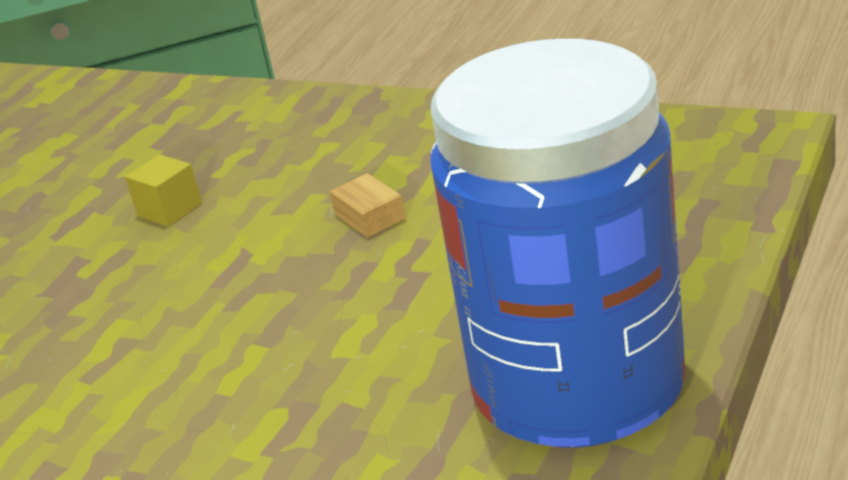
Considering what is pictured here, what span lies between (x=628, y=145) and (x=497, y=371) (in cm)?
9.0

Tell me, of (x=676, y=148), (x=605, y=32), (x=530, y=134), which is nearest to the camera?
(x=530, y=134)

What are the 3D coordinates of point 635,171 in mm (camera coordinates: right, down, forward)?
(62, -20, 387)

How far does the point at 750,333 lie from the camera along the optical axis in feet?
1.563

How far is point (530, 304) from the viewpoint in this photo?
40.3 centimetres

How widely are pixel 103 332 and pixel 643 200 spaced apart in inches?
9.89

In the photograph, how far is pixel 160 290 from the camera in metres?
0.561

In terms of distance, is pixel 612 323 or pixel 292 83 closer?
pixel 612 323

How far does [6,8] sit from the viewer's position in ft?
5.463

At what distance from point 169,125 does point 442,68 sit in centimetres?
208.0

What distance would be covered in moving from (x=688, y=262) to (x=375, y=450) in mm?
150

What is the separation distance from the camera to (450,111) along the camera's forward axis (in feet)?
1.303

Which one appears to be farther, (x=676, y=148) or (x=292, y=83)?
(x=292, y=83)

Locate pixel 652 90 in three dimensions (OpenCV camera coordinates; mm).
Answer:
(68, -44, 391)

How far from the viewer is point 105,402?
19.74 inches

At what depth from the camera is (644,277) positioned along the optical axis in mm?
405

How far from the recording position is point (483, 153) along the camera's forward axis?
1.254 feet
